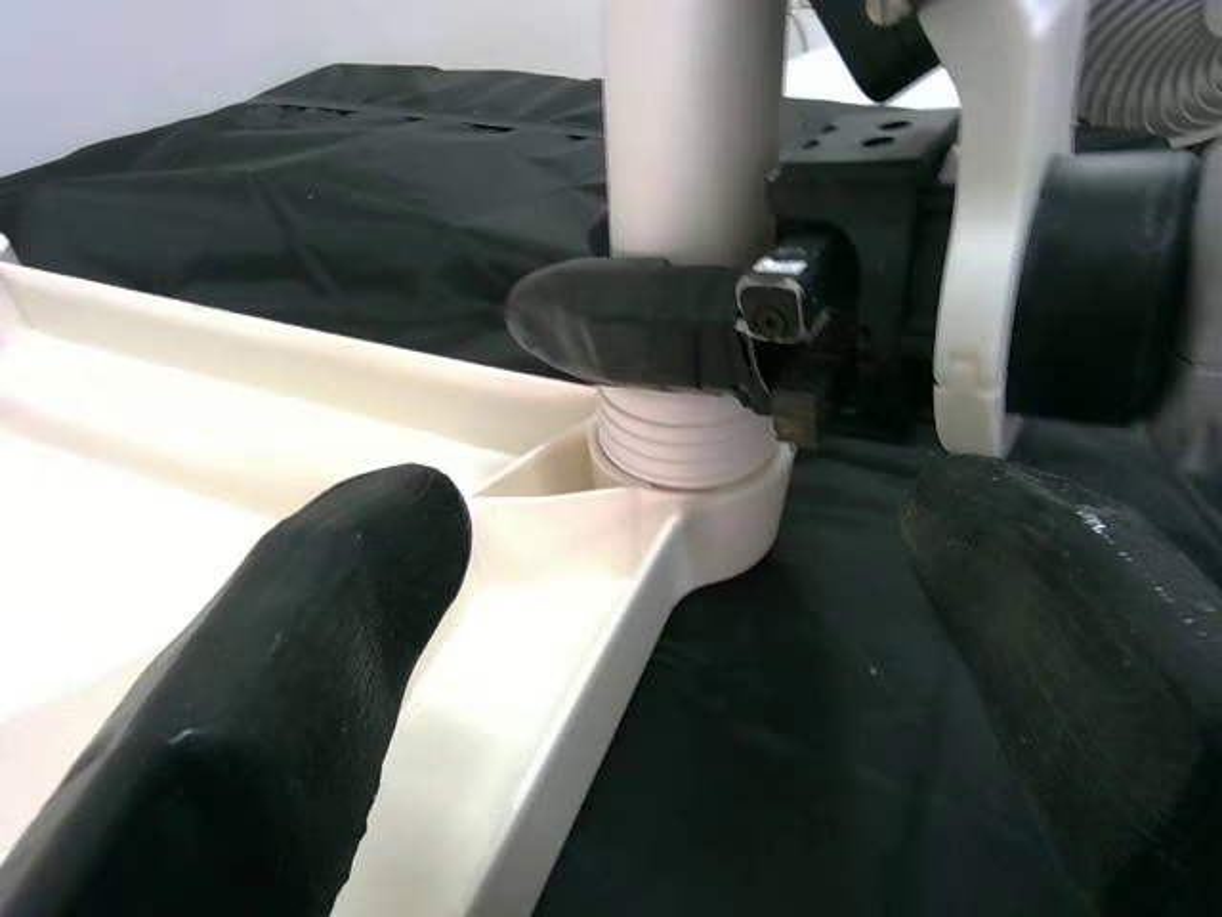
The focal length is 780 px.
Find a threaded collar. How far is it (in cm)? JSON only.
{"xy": [678, 444], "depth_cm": 17.9}
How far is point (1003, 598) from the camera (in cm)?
7.7
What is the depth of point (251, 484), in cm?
22.6
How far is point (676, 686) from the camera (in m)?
0.17
